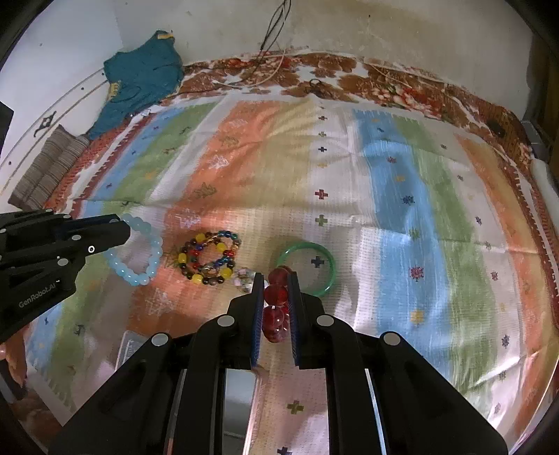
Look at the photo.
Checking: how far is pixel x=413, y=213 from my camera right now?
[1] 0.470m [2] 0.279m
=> 2
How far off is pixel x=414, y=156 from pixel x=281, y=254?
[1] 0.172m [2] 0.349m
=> 2
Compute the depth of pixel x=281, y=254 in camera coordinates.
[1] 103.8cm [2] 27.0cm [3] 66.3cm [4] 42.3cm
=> 2
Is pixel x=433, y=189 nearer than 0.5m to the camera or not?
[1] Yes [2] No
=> 1
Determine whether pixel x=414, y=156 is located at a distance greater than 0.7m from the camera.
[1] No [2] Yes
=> 1
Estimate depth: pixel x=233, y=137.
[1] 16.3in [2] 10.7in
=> 1
